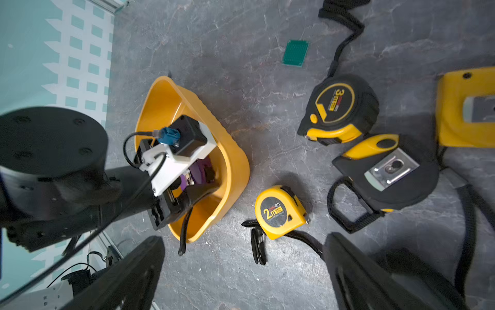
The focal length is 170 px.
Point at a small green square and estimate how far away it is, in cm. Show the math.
Location: (296, 48)
Opposite edges: (285, 50), (305, 55)
Apparent size = √((305 − 285)² + (55 − 50)²) = 21 px
Real size ≈ 2.8 cm
Depth = focal length × real size / apparent size = 170 × 2.8 / 21 = 22.7 cm
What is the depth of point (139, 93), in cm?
48.3
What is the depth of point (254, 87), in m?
0.267
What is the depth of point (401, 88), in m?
0.169
